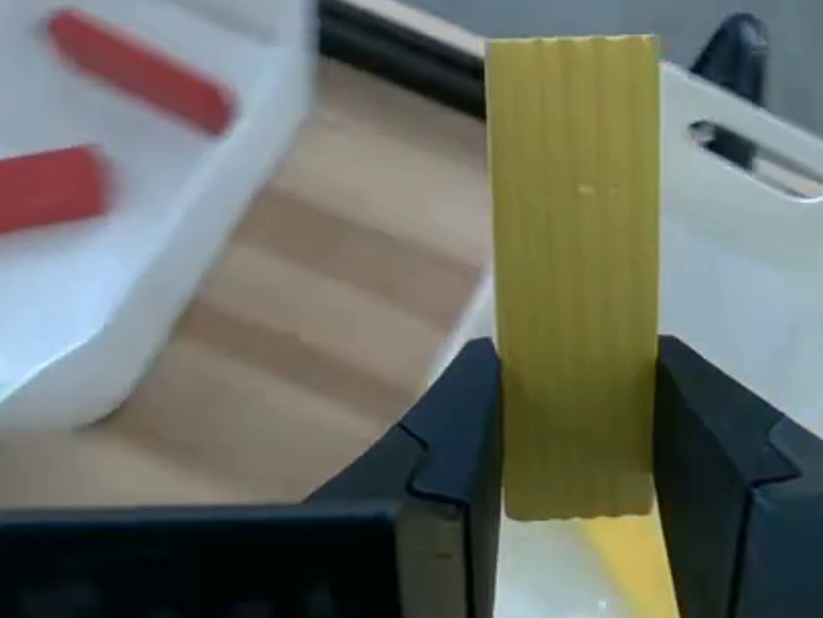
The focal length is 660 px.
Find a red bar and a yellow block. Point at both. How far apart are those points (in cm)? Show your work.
Red bar: pixel (98, 49), depth ≈ 27.3 cm
Yellow block: pixel (570, 84), depth ≈ 9.0 cm
Difference across the image ≈ 19.1 cm
Depth difference = 27.3 − 9.0 = 18.3 cm
Distance = √(difference across the image² + depth difference²) = √(19.1² + 18.3²) = 26.5 cm
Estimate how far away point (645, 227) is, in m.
0.09
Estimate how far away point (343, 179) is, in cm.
28.9
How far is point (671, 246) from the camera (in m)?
0.30
